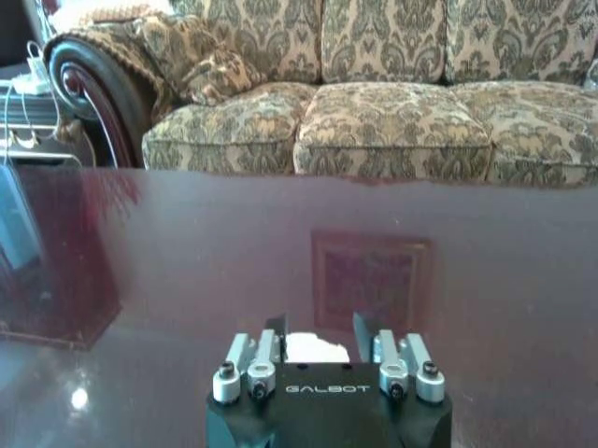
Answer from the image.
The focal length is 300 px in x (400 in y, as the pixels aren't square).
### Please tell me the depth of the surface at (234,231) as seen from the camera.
45.5 cm.

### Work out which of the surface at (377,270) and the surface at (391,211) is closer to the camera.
The surface at (377,270).

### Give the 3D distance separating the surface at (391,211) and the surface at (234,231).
24.4 cm.

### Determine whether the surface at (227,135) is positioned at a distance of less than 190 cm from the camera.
Yes.

